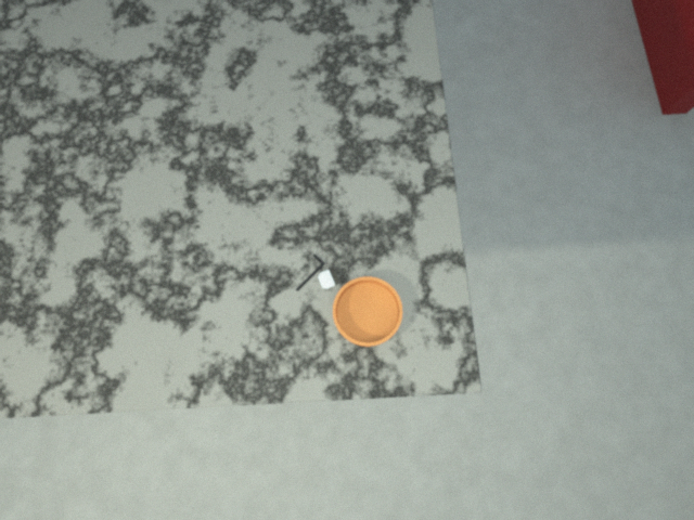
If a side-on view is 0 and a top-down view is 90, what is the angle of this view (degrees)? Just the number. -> 74
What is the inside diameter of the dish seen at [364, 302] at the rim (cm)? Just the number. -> 9.0
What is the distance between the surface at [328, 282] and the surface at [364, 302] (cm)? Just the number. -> 6.2
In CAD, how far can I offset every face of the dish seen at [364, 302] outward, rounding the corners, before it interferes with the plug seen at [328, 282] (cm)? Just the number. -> 1.1
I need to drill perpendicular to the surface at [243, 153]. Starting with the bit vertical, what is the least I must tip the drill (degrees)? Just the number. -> 0
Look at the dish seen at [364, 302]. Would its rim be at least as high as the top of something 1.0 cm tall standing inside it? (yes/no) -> Yes.
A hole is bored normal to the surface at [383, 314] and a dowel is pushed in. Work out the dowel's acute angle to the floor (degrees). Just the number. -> 90
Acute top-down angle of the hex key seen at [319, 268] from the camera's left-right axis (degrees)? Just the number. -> 47
